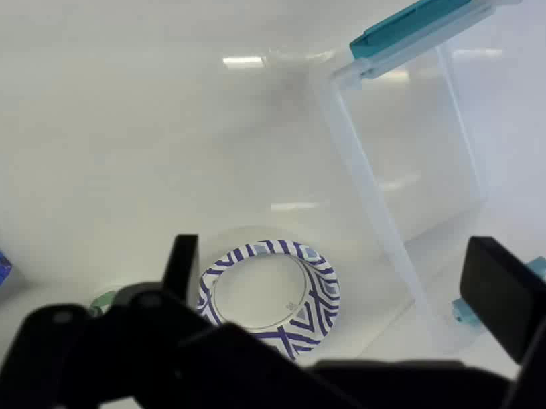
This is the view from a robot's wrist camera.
<question>For my depth test, please say which of the spot at pixel column 10, row 231 and the spot at pixel column 475, row 211 is the farther object.</question>
<answer>The spot at pixel column 475, row 211</answer>
<question>If I'm looking through this camera, how far away is the spot at pixel column 201, row 227?</question>
<answer>47.6 centimetres</answer>
<question>Which one's nearer, the spot at pixel column 350, row 279 or the spot at pixel column 224, row 37?</question>
<answer>The spot at pixel column 224, row 37</answer>
